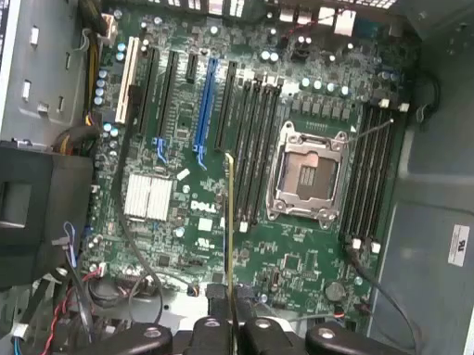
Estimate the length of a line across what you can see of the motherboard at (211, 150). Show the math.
Real span: about 31.1 cm
Opposite edges: (102, 135), (394, 175)
Span in pixels = sqrt((394 - 102)^2 + (175 - 135)^2) = 295 px
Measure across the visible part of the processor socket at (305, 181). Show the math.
Real span: about 8.6 cm
Opposite edges: (300, 216), (314, 135)
Span in pixels = sqrt((314 - 300)^2 + (216 - 135)^2) = 82 px
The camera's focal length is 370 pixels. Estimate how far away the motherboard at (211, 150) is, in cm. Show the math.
Distance = focal length * real span / span in pixels = 370 * 31.1 / 295 = 39.0 cm
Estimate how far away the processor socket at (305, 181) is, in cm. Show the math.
Distance = focal length * real span / span in pixels = 370 * 8.6 / 82 = 38.8 cm
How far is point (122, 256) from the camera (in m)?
0.388
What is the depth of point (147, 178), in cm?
38.4
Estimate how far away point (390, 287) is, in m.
0.365
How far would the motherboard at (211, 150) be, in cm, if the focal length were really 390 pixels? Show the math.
Distance = focal length * real span / span in pixels = 390 * 31.1 / 295 = 41.1 cm
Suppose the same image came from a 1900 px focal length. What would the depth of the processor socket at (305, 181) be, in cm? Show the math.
Distance = focal length * real span / span in pixels = 1900 * 8.6 / 82 = 199.3 cm
